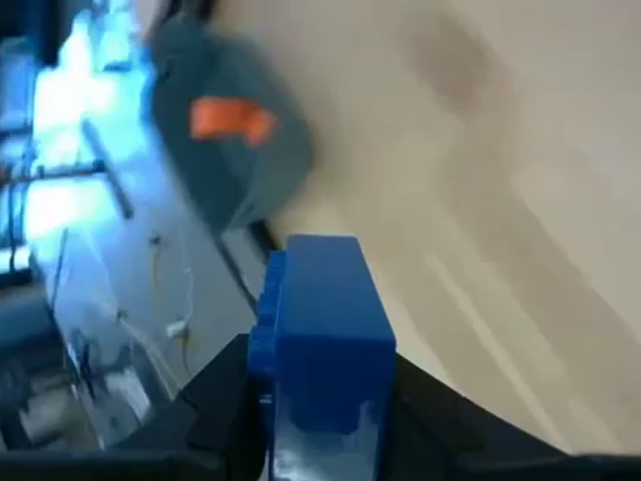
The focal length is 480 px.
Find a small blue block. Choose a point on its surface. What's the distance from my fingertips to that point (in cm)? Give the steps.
Where the fingertips would meet: pixel (307, 357), depth ≈ 11.0 cm
Small blue block: pixel (323, 355), depth ≈ 7.4 cm
Forward = object depth − fingertip depth = 7.4 − 11.0 = -3.6 cm
Right of the fingertips ≈ -0.1 cm
Down from the fingertips ≈ -0.7 cm
Straight-line distance = √(forward² + right² + down²) = √((-3.6)² + (-0.1)² + (-0.7)²) = 3.7 cm
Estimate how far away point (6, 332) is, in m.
2.740
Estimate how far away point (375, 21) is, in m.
0.402
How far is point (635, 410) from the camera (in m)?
0.312
